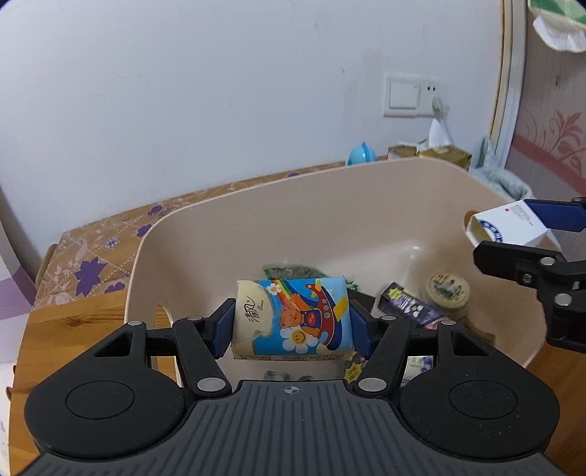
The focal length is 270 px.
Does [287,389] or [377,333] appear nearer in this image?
[287,389]

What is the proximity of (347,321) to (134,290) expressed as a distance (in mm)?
124

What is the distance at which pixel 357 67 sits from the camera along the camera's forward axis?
399mm

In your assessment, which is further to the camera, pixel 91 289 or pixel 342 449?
pixel 91 289

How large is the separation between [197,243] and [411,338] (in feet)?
0.609

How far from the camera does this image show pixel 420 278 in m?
0.276

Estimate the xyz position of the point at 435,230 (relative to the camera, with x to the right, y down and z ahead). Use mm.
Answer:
(162, -11, 280)

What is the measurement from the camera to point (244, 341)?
0.124 meters

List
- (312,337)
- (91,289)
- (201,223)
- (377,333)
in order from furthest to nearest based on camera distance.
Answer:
(91,289) → (201,223) → (312,337) → (377,333)

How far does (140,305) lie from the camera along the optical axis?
145mm

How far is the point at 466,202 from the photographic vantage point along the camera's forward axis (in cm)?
23.2

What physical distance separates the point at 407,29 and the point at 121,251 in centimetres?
62.4

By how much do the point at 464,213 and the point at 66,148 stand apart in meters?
0.578

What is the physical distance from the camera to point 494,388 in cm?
4.8

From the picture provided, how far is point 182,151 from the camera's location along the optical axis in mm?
410

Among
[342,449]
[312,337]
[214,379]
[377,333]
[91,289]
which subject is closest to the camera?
[342,449]

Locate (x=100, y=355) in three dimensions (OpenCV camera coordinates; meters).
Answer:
(-0.062, 0.038, 0.067)

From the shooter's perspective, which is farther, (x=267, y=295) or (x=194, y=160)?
(x=194, y=160)

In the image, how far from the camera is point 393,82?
0.428 meters

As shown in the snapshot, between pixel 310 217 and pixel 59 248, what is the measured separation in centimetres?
45.9

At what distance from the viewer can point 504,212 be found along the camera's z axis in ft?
0.408

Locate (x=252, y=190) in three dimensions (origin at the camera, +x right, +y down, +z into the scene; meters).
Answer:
(-0.031, -0.039, 0.214)

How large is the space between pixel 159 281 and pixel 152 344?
0.367 ft
